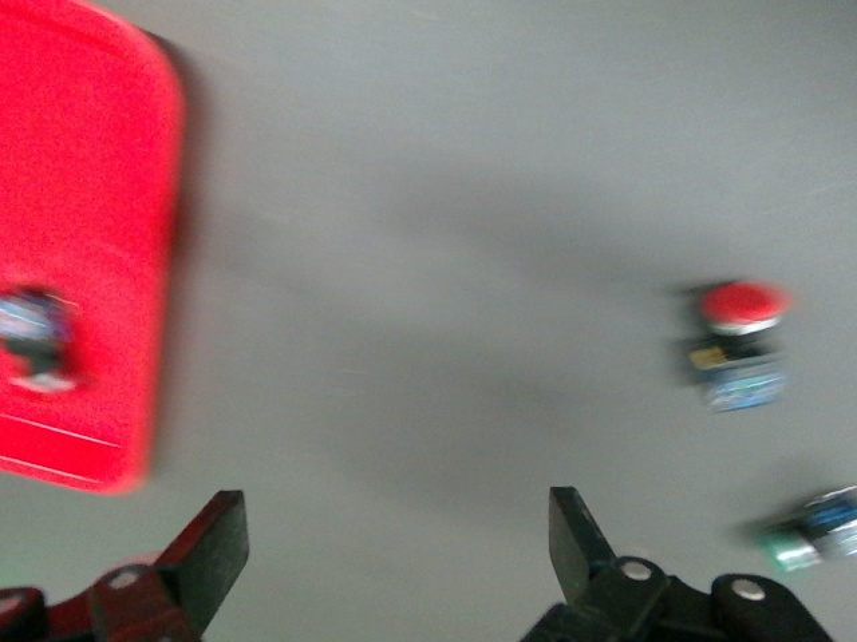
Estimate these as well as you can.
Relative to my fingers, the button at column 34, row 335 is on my left.
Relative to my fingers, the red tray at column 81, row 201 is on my left.
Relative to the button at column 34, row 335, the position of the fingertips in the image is lower.
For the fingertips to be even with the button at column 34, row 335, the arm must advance 6.8 in.
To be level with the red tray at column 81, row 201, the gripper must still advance 6.5 in.
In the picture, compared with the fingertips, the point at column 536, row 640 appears lower.
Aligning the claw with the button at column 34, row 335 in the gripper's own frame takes 9.8 in to the left and 1.6 in up.
